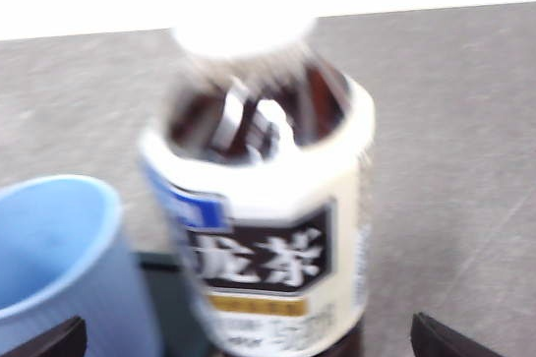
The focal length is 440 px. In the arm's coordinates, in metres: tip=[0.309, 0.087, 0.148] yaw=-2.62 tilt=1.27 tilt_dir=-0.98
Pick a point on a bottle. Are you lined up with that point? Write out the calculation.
Bottle: at (256, 152)
Where the gripper would land if lowered straight down: (251, 329)
Offset right in the picture ≈ 0.012 m
Offset up in the picture ≈ 0.007 m
Picture right, in the arm's axes = (cos(yaw), sin(yaw)) = (cos(-2.62), sin(-2.62)) = (-0.867, -0.498)
Picture up, in the arm's axes = (-sin(yaw), cos(yaw)) = (0.498, -0.867)
Move = offset right × picture right + offset up × picture up = 0.012 × (-0.867, -0.498) + 0.007 × (0.498, -0.867) = (-0.007, -0.012) m
Target = tip + move = (0.309, 0.087) + (-0.007, -0.012) = (0.302, 0.075) m
Length of the move = √((-0.007)² + (-0.012)²) = 0.014 m
Lined up (within 0.02 m)? 0.014 < 0.02, so yes
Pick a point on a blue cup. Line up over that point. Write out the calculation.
Blue cup: at (37, 256)
Where the gripper would land if lowered straight down: (251, 329)
Offset right in the picture ≈ -0.123 m
Offset up in the picture ≈ 0.096 m
Picture right, in the arm's axes = (cos(yaw), sin(yaw)) = (cos(-2.62), sin(-2.62)) = (-0.867, -0.498)
Picture up, in the arm's axes = (-sin(yaw), cos(yaw)) = (0.498, -0.867)
Move = offset right × picture right + offset up × picture up = -0.123 × (-0.867, -0.498) + 0.096 × (0.498, -0.867) = (0.154, -0.022) m
Target = tip + move = (0.309, 0.087) + (0.154, -0.022) = (0.463, 0.065) m
Length of the move = √(0.154² + (-0.022)²) = 0.156 m
Lined up already (within 0.02 m)? 0.156 ≥ 0.02, so no
